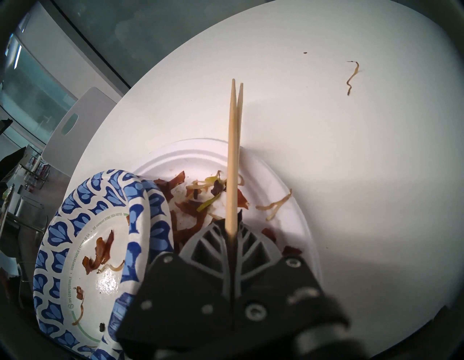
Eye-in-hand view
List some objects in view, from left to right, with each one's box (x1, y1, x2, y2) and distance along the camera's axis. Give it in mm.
blue patterned paper bowl: [33, 170, 173, 360]; 128 mm
white plastic chair: [42, 87, 116, 177]; 708 mm
brown food scrap: [75, 286, 84, 300]; 141 mm
brown food scrap: [82, 230, 114, 275]; 160 mm
white paper plate: [131, 139, 322, 283]; 177 mm
brown food scrap: [154, 171, 185, 202]; 193 mm
brown food scrap: [170, 210, 177, 231]; 169 mm
brown food scrap: [173, 209, 207, 253]; 154 mm
brown food scrap: [175, 200, 202, 218]; 167 mm
brown food scrap: [210, 180, 224, 196]; 161 mm
brown food scrap: [224, 186, 249, 210]; 144 mm
brown food scrap: [261, 228, 276, 244]; 115 mm
brown food scrap: [282, 246, 302, 256]; 98 mm

